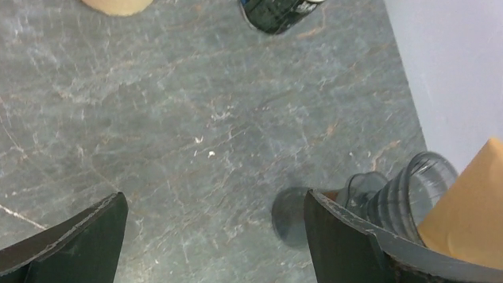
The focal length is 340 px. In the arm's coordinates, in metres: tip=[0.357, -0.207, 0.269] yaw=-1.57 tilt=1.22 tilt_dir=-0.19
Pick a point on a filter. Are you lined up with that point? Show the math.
Filter: at (489, 201)
Where the gripper would land if lowered vertically: (106, 237)
Error right in the picture: about 0.243 m
Error up in the picture: about 0.020 m
Picture right, in the arm's axes = (cos(yaw), sin(yaw)) = (cos(-1.57), sin(-1.57)) = (0.001, -1.000)
Picture up, in the arm's axes = (-sin(yaw), cos(yaw)) = (1.000, 0.001)
Move = error right * picture right + error up * picture up = 0.243 * (0.001, -1.000) + 0.020 * (1.000, 0.001) = (0.020, -0.243) m
New position = tip + move = (0.357, -0.207) + (0.020, -0.243) = (0.377, -0.450) m
Distance to move = sqrt(0.020^2 + (-0.243)^2) = 0.244 m
Lined up (within 0.02 m)? 0.244 >= 0.02, so no
